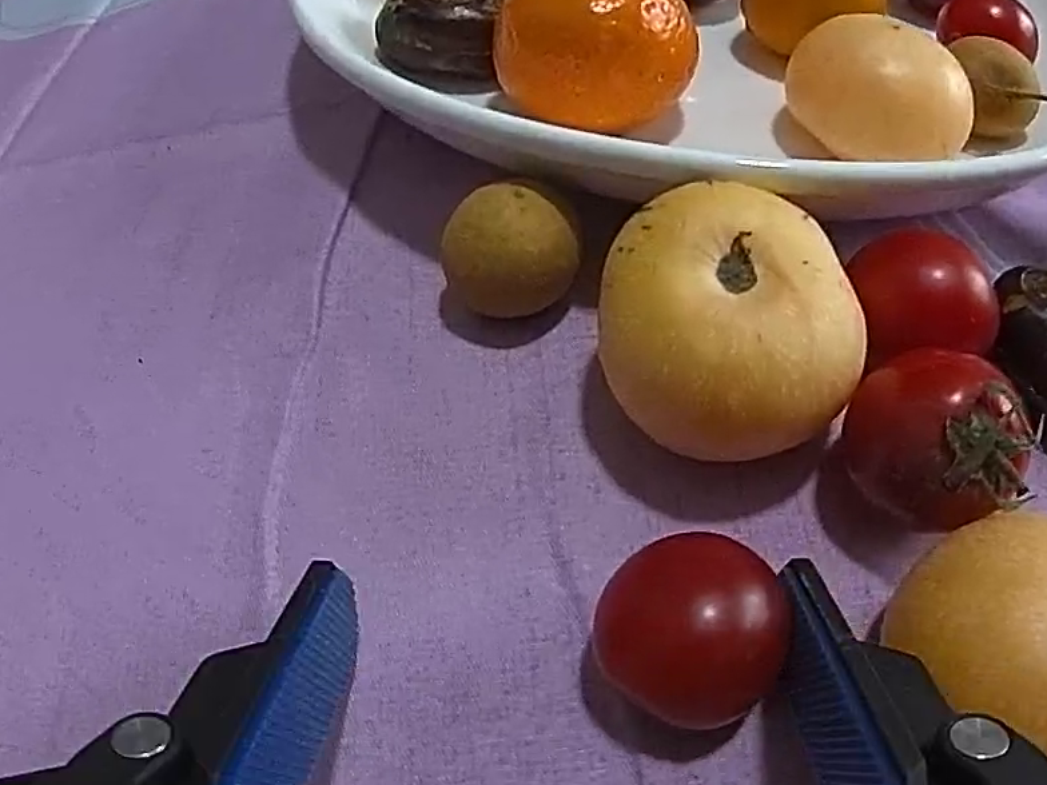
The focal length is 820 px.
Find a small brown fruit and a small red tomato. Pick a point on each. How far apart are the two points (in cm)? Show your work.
Small brown fruit: at (510, 266), depth ≈ 14.9 cm
Small red tomato: at (693, 629), depth ≈ 10.2 cm
Gap in the image plane ≈ 5.9 cm
Depth gap = 14.9 - 10.2 = 4.7 cm
Straight-line distance = √(gap in the image plane² + depth gap²) = √(5.9² + 4.7²) = 7.5 cm
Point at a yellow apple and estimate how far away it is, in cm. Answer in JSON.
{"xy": [731, 339], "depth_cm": 11.9}
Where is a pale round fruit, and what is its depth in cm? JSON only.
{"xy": [1031, 640], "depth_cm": 8.9}
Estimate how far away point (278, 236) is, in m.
0.183
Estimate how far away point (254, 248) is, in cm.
18.1
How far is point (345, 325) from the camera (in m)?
0.165
